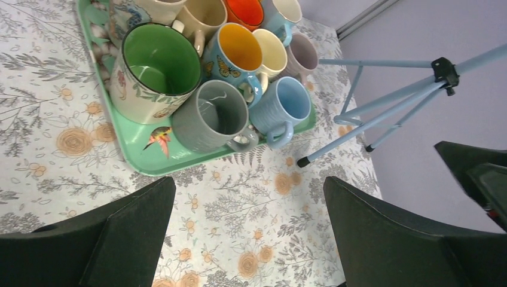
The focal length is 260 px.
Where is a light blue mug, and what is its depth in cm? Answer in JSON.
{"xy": [287, 97], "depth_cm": 53.4}
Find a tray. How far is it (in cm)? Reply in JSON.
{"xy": [148, 161], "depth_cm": 38.7}
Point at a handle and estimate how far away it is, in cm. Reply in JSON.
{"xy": [275, 143], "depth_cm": 48.8}
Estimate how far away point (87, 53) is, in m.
0.379
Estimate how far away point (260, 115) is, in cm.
49.2
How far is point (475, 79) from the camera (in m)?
0.606
